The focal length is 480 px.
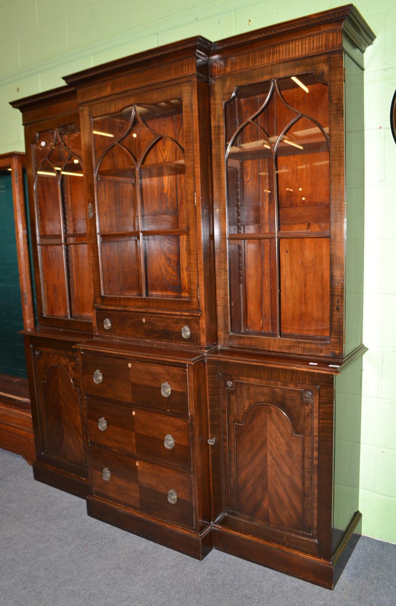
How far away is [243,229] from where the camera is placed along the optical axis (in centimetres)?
221

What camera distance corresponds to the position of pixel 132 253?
237 centimetres

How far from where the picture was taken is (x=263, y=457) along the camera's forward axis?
2.10m

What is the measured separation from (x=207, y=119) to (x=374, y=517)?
6.48 feet

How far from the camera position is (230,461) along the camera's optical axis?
2.20 m

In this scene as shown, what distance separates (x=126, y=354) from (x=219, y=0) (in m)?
1.78

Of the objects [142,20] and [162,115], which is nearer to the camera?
[162,115]

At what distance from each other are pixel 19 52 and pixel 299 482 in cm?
321

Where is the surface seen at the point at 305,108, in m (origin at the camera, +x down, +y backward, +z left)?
(-0.80, -1.97, -0.44)

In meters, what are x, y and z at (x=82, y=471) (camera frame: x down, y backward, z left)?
(0.95, -2.73, 0.66)

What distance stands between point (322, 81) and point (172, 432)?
1570mm

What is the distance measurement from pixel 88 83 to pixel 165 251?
88 centimetres

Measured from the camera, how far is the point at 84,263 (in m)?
2.80

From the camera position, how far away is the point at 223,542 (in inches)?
88.0

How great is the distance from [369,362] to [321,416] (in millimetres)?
441

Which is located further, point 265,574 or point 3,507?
point 3,507

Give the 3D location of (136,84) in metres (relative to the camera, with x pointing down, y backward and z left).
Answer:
(-0.97, -2.15, 0.27)

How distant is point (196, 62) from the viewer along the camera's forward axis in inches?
77.6

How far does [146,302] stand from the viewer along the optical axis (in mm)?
2277

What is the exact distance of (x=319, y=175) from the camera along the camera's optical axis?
205cm

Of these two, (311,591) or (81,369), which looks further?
(81,369)
